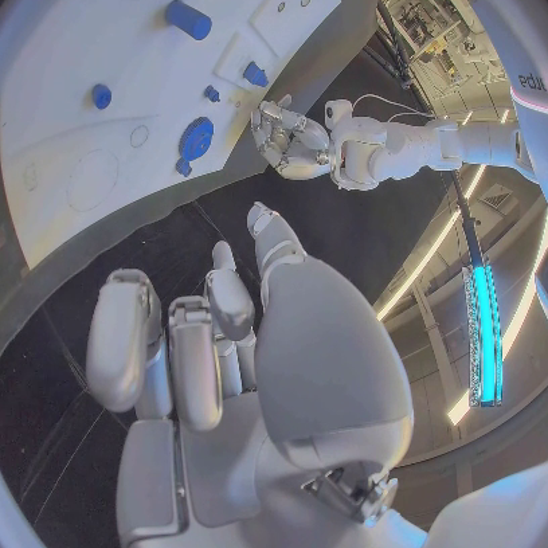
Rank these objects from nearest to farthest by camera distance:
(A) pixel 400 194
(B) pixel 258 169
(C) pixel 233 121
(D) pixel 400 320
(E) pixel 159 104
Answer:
(E) pixel 159 104
(C) pixel 233 121
(B) pixel 258 169
(A) pixel 400 194
(D) pixel 400 320

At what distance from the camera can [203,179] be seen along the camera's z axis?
14.99 inches

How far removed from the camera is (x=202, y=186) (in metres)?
0.399

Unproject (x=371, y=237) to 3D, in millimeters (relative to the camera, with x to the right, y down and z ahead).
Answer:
(588, -183, 998)

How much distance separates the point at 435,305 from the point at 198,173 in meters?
2.994

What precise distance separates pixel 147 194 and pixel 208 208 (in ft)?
2.739

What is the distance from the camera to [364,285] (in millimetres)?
1092

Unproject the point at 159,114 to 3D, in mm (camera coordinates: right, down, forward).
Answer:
(-130, -147, 152)

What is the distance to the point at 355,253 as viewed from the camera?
1.036 meters

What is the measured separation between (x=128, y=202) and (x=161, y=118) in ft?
0.349

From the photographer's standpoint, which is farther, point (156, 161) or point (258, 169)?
point (258, 169)

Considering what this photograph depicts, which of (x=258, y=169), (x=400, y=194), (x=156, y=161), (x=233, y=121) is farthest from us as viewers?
(x=400, y=194)

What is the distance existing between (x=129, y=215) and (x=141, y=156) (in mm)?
88

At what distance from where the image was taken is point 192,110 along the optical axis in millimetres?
194

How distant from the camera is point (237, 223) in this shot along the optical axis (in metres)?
1.039

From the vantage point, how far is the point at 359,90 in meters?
0.551

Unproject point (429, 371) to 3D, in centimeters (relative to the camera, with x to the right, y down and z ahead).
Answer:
(199.9, 98.0, 168.1)

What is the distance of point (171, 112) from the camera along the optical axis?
16.5 cm

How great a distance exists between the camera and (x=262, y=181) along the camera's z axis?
94.8cm

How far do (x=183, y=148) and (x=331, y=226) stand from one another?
89.8 cm

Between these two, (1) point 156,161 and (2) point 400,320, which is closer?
(1) point 156,161

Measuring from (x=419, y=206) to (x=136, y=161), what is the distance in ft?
4.423

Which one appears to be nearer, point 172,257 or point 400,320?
point 172,257
